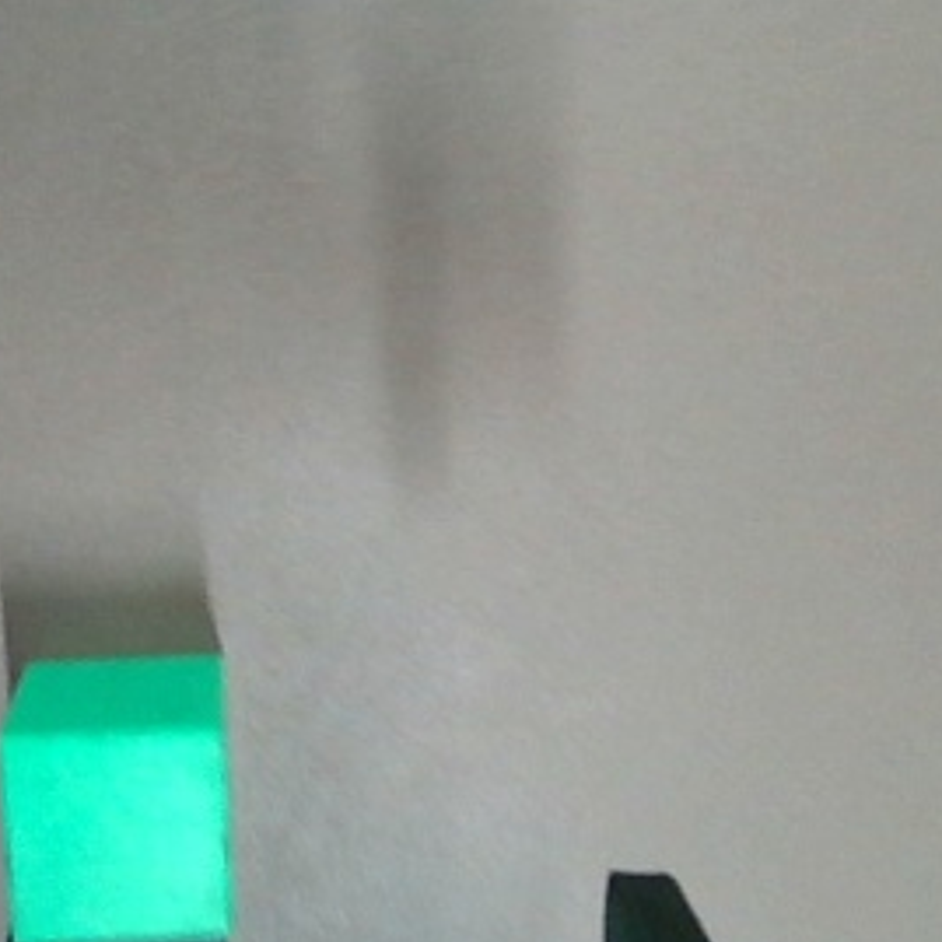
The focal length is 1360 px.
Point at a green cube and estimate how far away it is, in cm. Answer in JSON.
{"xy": [117, 744], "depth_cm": 19.1}
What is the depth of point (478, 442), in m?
0.23
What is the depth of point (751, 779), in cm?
24.1
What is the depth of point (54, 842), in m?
0.19
